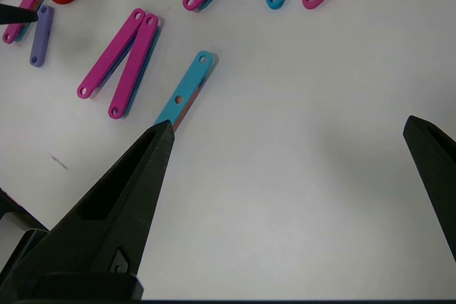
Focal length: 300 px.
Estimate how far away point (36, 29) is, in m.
0.405
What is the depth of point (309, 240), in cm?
27.2
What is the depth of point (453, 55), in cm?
26.5
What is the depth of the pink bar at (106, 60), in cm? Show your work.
Real span ~ 13.0 cm
Opposite edges: (80, 97), (143, 10)
Apparent span = sqrt((143 - 80)**2 + (97 - 10)**2) = 107 px
Distance from the camera = focal length * real span / apparent span = 300 * 13.0 / 107 = 36.4 cm
